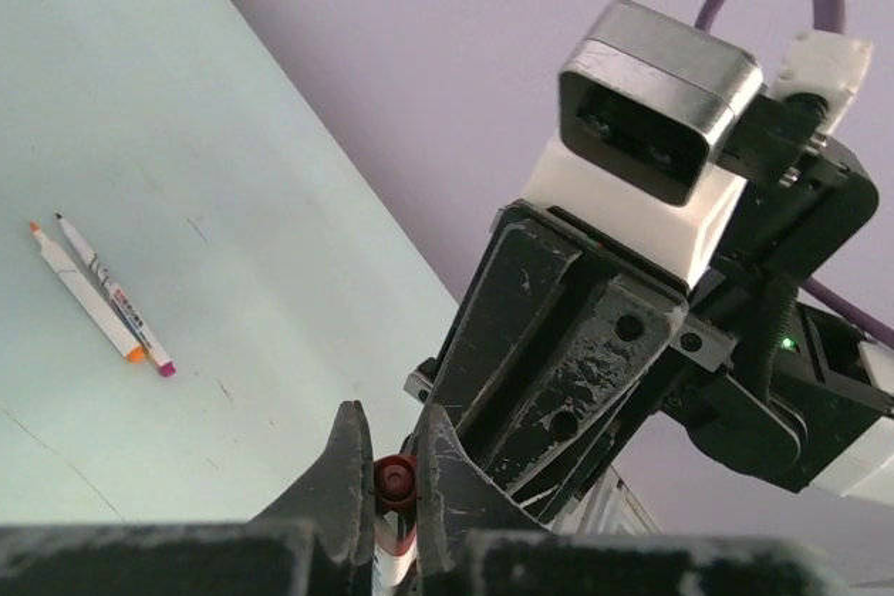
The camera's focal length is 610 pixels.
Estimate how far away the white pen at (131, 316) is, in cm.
42.2
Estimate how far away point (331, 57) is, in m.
0.68
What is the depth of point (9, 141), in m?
0.41
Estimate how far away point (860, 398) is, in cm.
24.0
